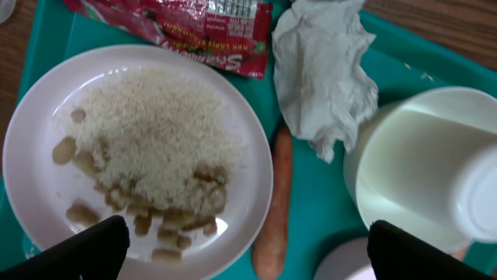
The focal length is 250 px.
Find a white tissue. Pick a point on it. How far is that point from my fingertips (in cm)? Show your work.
Where the fingertips would meet: at (247, 230), depth: about 9.5 cm
White tissue: at (327, 90), depth: about 15.8 cm
Forward = object depth - fingertip depth = 15.8 - 9.5 = 6.3 cm
Right of the fingertips: about 4.9 cm
Down from the fingertips: about -6.5 cm
Distance = sqrt(forward^2 + right^2 + down^2) = sqrt(6.3^2 + 4.9^2 + (-6.5)^2) = 10.3 cm
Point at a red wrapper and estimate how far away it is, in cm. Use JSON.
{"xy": [214, 30], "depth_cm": 17.5}
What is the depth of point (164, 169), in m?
0.18
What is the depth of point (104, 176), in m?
0.18
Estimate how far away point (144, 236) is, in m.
0.20
